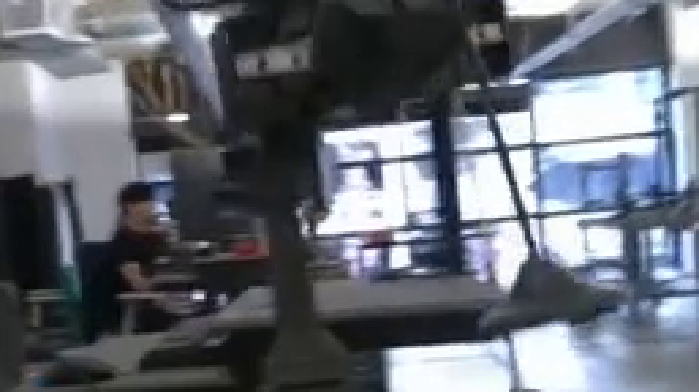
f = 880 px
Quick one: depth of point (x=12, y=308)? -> About 9.4 feet
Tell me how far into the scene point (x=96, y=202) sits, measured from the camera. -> About 17.6 feet
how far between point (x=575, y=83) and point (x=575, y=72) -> About 0.2 feet
